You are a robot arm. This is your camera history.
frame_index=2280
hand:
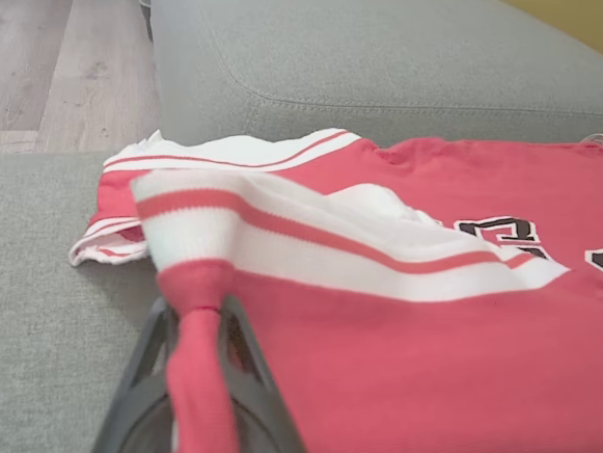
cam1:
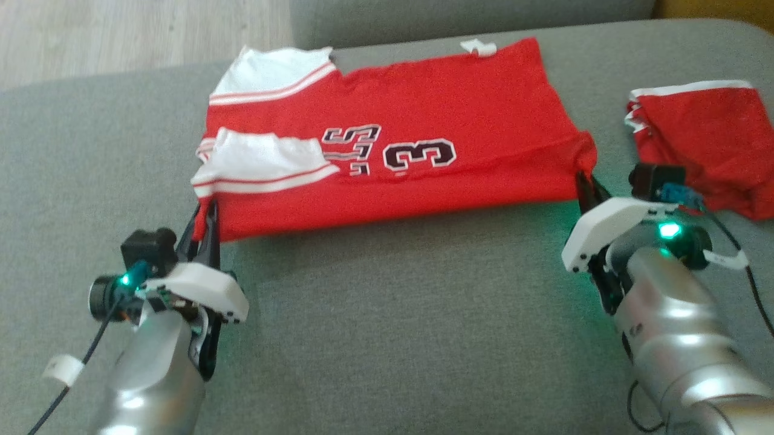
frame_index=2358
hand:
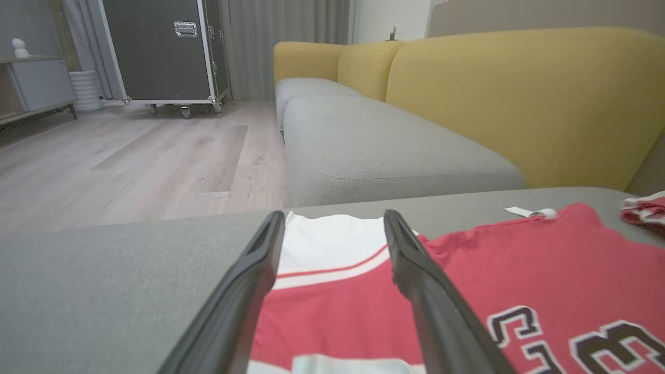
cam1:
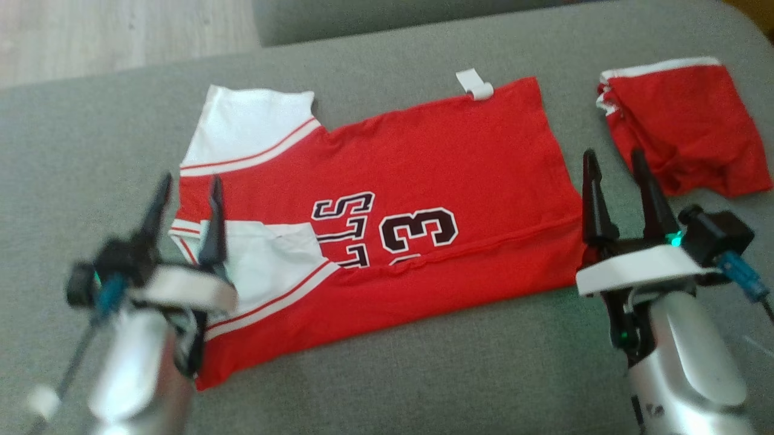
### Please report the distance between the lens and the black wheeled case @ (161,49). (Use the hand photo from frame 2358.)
192.8 centimeters

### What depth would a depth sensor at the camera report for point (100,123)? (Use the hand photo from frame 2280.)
111.1 centimeters

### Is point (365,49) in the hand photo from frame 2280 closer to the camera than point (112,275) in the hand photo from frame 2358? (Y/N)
N

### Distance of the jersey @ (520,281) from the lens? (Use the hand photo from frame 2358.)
21.9 centimeters

